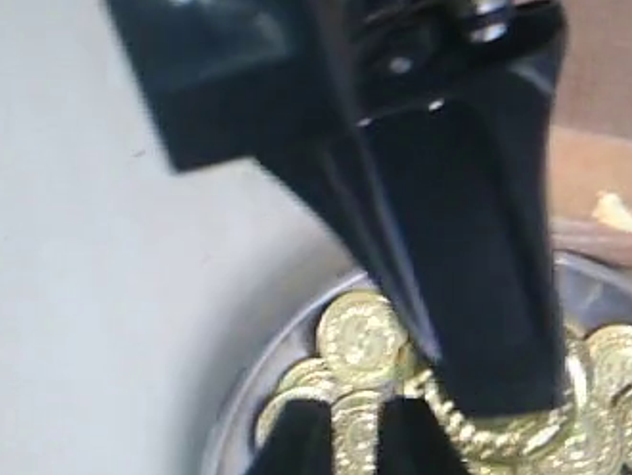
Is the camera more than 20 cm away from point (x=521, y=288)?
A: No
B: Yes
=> A
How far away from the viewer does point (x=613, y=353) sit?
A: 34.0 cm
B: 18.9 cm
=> A
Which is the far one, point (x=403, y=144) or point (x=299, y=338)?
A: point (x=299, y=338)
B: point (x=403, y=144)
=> A
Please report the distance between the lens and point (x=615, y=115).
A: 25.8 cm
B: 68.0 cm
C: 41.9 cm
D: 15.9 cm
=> A
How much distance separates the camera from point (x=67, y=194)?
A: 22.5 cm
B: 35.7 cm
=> B
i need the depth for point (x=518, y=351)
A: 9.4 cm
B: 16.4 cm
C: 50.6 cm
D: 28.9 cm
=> B
